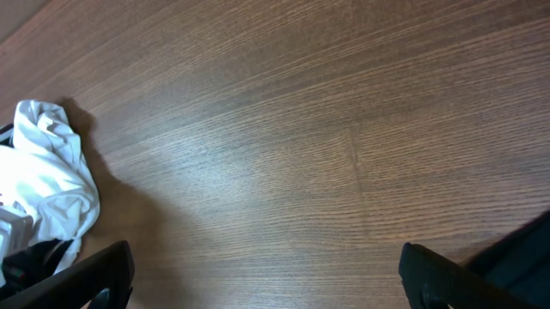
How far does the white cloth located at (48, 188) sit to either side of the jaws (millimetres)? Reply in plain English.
The lateral move that lines the hand up with the white cloth is 267 mm left.
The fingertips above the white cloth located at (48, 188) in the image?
No.
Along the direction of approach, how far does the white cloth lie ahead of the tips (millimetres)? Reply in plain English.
For the fingertips to be even with the white cloth, the arm must advance 207 mm.
